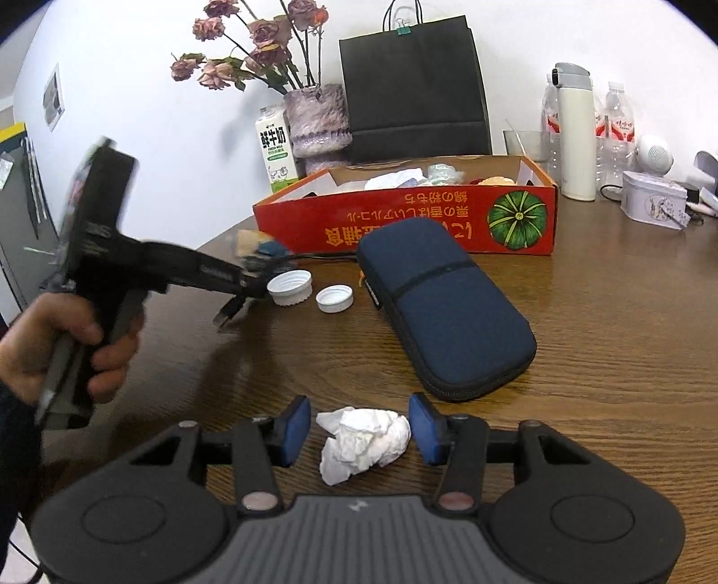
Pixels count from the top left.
- Where in the image do you see the navy zip case, and how far from the camera (in metres)?
- <444, 306>, 0.18 meters
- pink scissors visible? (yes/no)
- no
- Along the viewing direction, how far away is the milk carton?
- The range from the camera to the milk carton is 0.64 meters.
- camera to the crumpled white tissue distance pls
- The camera sees the crumpled white tissue at a depth of 0.14 meters.
